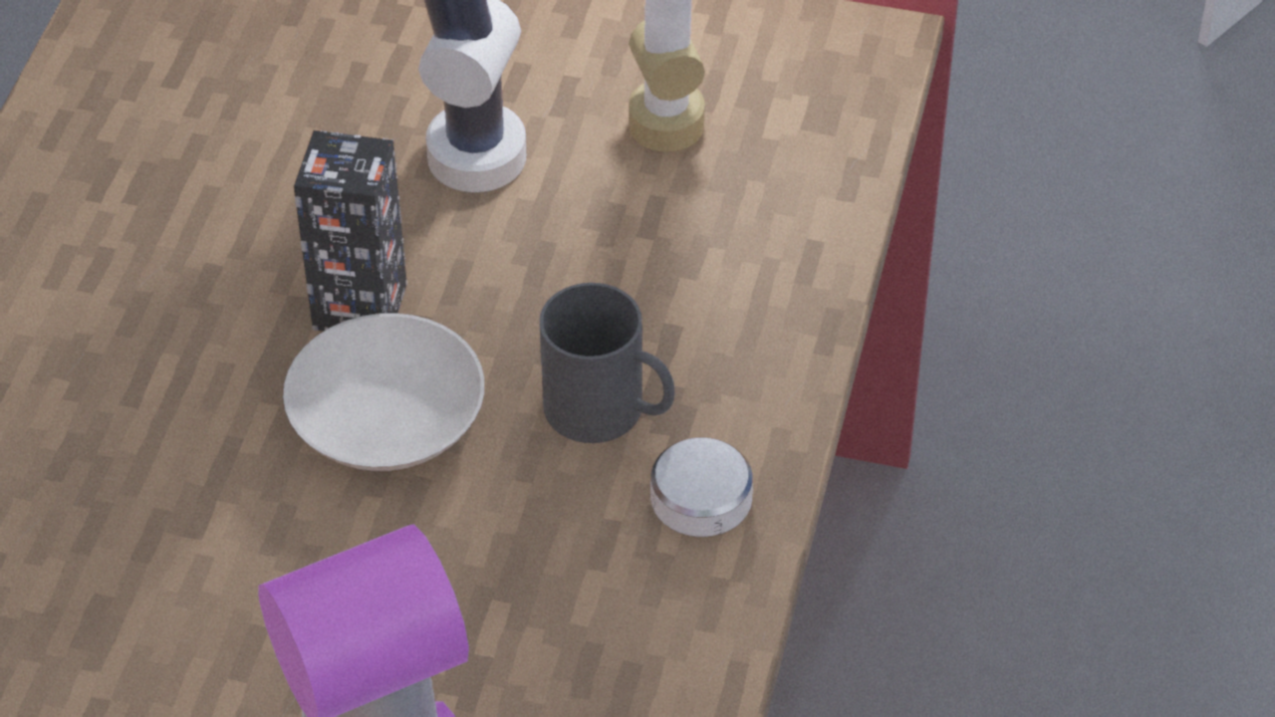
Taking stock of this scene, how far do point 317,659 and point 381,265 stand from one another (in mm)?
856

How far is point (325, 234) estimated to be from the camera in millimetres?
2477

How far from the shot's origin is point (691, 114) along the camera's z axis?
8.869 feet

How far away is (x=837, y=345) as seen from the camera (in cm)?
256.2

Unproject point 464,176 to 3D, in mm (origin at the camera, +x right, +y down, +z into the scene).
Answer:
(-158, -166, 2668)

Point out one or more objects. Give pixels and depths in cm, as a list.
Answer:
- bowl (383, 391): 252.4 cm
- box (350, 228): 246.6 cm

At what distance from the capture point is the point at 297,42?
9.254ft

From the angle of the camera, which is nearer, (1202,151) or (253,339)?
(253,339)

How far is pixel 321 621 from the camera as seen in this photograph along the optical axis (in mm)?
1681

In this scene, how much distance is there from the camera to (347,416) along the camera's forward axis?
98.65 inches

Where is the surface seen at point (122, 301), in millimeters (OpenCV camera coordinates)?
(-460, -51, 2600)

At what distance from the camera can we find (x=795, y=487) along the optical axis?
2458 mm

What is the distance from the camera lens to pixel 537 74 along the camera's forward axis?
2790mm

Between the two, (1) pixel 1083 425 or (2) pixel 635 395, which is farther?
(1) pixel 1083 425

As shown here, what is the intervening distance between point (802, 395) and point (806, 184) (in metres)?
0.26

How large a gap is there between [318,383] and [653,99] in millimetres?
429

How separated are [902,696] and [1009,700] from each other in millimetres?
115

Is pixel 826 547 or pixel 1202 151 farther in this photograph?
pixel 1202 151
